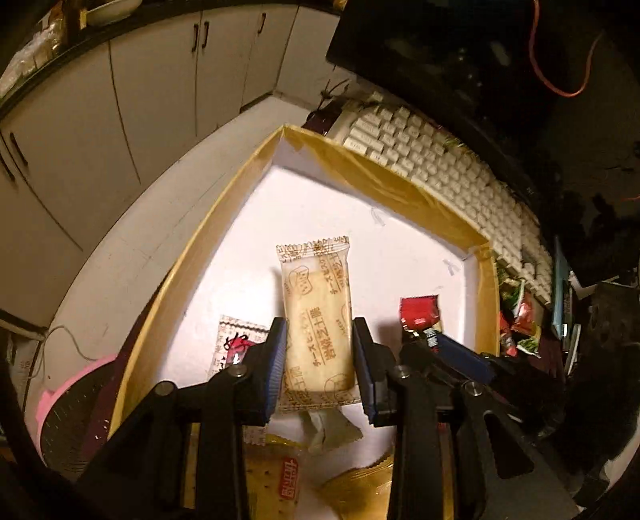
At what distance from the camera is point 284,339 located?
0.11 m

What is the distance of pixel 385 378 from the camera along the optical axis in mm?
77

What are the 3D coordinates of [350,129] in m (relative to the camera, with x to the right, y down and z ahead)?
(0.033, -0.135, 0.219)

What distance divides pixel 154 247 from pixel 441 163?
94.8 centimetres

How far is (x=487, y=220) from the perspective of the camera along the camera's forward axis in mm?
244

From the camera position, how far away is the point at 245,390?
0.07 meters

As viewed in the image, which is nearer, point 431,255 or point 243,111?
point 431,255

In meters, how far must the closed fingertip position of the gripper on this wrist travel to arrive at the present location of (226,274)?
0.07

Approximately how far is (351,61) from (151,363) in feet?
1.17

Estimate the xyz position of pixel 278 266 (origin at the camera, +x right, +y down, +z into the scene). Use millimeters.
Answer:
(-26, 1, 163)

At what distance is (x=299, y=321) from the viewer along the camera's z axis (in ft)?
0.39

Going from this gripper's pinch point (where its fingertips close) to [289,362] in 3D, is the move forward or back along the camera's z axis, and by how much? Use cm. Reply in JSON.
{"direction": "back", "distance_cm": 2.0}

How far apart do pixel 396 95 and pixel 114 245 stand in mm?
1040

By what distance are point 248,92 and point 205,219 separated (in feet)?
4.53

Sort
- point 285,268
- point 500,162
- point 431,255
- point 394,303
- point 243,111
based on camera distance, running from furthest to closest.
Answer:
point 243,111, point 500,162, point 431,255, point 394,303, point 285,268

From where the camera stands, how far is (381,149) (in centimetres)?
21.9

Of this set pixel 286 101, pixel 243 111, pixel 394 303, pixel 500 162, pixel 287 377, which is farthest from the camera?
pixel 286 101

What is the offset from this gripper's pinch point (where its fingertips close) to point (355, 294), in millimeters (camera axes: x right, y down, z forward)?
(27, -13, 43)

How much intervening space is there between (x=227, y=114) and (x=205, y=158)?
0.988 ft

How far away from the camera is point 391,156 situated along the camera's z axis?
220mm

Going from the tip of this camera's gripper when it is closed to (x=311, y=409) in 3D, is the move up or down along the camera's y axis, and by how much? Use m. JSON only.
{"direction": "down", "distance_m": 0.035}

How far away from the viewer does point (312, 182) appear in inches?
7.95

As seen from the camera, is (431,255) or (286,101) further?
(286,101)

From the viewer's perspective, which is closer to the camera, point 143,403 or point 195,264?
point 143,403

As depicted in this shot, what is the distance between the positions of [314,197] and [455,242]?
146 millimetres

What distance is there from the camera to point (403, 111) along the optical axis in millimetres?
243

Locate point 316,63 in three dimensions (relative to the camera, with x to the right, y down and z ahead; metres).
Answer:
(-0.006, -1.170, 1.080)
